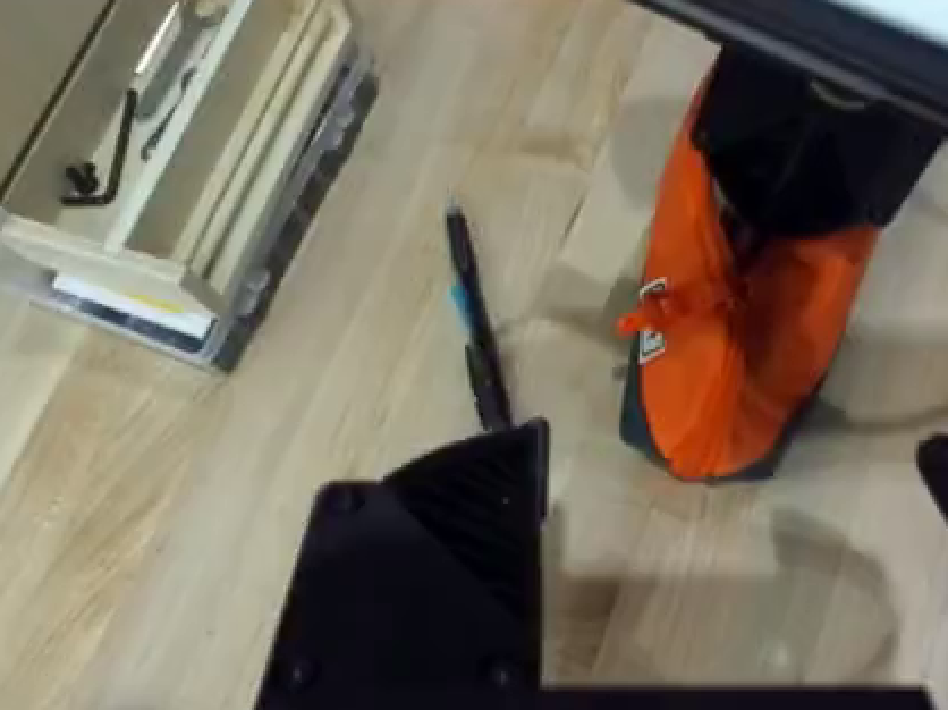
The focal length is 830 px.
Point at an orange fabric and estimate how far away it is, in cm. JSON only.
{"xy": [749, 327], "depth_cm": 33.3}
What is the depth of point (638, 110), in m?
0.46
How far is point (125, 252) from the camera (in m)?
0.37
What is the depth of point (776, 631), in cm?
37.5
